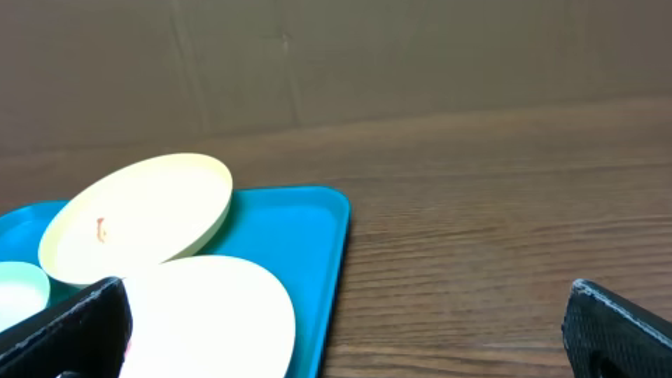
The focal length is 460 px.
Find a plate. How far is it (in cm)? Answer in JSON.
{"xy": [142, 220], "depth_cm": 46.7}
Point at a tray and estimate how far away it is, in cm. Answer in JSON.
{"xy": [284, 230], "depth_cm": 42.9}
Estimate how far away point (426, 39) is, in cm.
57.1
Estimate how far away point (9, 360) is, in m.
0.063
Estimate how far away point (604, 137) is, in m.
0.487
